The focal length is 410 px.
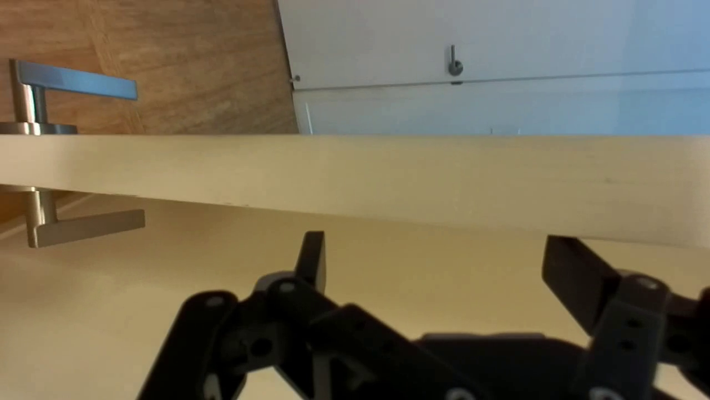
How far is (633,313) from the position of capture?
0.314 feet

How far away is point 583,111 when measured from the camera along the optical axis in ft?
5.676

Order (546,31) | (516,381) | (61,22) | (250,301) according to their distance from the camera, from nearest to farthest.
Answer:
(516,381) → (250,301) → (61,22) → (546,31)

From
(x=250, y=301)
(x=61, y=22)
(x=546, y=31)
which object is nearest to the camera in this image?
(x=250, y=301)

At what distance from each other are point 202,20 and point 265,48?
375 mm

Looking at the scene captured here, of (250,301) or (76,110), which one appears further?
(76,110)

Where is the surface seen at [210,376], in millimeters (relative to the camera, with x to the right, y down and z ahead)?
(-31, 37, 86)

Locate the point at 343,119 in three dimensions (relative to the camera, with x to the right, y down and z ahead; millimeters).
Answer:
(-61, -415, 2048)

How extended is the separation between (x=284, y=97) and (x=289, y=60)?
0.182 meters

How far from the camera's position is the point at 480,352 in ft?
0.302

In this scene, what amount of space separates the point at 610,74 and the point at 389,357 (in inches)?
76.56

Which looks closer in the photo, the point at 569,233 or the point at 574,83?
the point at 569,233

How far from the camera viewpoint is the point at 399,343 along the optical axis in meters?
0.087

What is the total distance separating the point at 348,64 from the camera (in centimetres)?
192.9

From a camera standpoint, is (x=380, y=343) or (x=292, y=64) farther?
(x=292, y=64)

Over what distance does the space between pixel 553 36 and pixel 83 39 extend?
1686 millimetres

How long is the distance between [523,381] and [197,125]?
66.14 inches

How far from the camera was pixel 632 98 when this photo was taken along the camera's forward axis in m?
1.659

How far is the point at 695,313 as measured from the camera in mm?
110

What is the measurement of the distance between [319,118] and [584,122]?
3.997 ft

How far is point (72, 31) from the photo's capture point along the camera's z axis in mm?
1194

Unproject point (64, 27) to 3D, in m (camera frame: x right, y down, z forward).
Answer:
(-0.839, -0.501, 1.172)

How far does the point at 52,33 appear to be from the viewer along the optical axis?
3.763 ft
